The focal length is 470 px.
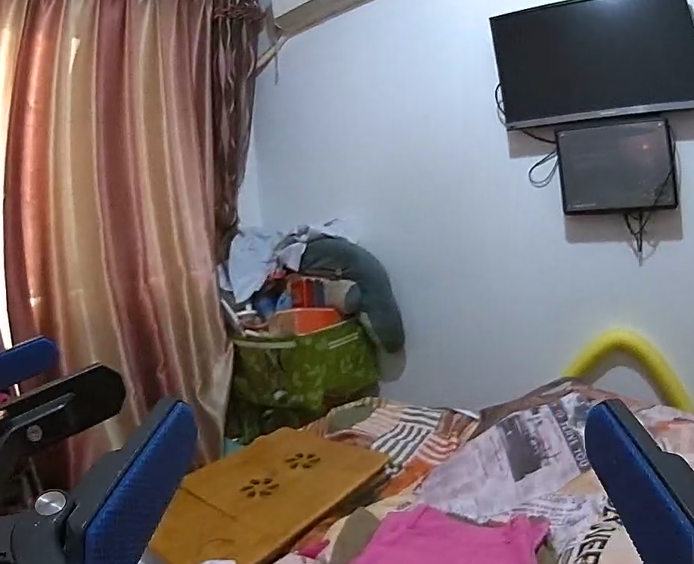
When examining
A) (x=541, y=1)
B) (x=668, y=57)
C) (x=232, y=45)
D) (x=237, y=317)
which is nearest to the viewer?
(x=668, y=57)

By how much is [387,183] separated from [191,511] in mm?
1487

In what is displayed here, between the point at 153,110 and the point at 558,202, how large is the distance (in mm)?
1698

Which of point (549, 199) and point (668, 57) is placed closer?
point (668, 57)

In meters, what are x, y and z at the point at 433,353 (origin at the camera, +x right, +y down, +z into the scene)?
(0.352, 0.294, 1.880)

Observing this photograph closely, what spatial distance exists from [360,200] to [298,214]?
392 millimetres

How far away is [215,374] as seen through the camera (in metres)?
1.83

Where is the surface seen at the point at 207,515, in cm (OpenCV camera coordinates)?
(-27.2, 43.9, 78.0)

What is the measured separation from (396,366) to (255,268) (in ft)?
2.52

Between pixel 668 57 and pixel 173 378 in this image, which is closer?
pixel 668 57

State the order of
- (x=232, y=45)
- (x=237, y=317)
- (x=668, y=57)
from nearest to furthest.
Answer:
(x=668, y=57) < (x=237, y=317) < (x=232, y=45)

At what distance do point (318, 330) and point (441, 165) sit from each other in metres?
0.79

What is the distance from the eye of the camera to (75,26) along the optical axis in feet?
5.06

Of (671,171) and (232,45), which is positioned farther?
(232,45)

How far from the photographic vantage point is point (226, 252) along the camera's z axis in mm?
2171

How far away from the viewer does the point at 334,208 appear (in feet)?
6.92

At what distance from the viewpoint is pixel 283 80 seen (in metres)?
2.22

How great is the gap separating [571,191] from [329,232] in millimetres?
1100

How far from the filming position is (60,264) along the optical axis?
1467mm

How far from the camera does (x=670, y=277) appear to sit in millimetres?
1262

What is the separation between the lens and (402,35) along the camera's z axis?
1763mm

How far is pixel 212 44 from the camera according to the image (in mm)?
2115

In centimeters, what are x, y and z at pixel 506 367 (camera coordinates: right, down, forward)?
(60.1, 32.9, 168.4)
